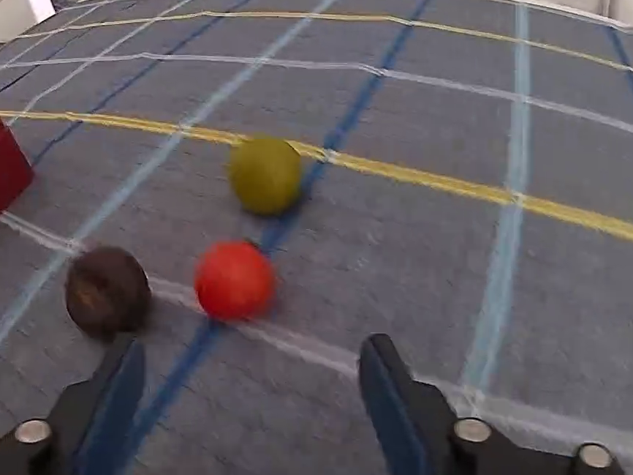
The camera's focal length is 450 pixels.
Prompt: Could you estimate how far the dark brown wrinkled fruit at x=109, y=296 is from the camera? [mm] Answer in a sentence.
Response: The dark brown wrinkled fruit at x=109, y=296 sits about 173 millimetres away.

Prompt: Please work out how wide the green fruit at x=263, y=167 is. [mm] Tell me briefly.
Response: 34 millimetres

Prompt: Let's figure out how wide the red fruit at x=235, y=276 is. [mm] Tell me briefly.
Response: 30 millimetres, roughly.

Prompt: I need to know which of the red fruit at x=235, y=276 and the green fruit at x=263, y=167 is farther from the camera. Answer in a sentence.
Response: I think the green fruit.

